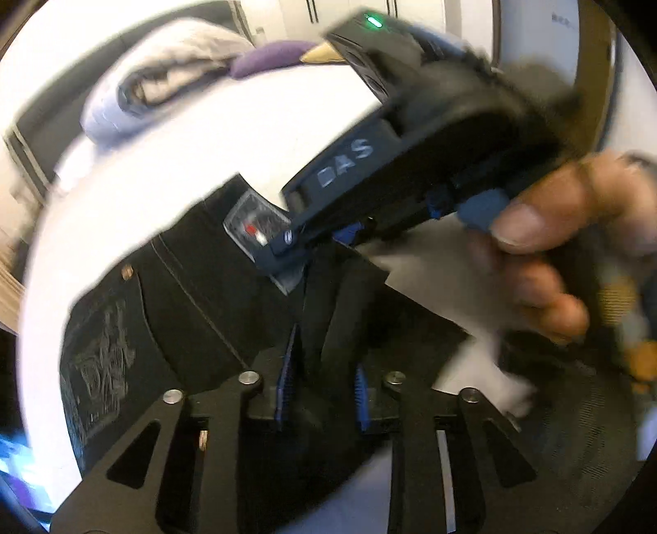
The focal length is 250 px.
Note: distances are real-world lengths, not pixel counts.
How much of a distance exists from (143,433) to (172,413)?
0.043 feet

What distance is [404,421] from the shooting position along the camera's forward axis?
64mm

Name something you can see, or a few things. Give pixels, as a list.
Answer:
- black pants [197,296]
- white round table [230,135]

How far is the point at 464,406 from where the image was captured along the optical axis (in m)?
0.068

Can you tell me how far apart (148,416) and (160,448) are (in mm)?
17

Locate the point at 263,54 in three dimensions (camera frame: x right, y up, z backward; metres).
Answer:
(-0.231, 0.823, -0.724)

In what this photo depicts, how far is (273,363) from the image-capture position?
0.320 feet

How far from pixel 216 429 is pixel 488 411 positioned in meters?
0.086

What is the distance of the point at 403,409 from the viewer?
0.227 ft

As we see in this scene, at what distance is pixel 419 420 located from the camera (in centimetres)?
6.3

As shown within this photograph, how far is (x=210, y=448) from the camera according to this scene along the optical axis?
0.051 m

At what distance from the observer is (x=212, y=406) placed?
0.228 ft

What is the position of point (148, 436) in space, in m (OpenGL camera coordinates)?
(-0.055, -0.054, -0.053)

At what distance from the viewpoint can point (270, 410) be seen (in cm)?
7.3

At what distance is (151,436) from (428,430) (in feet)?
0.281
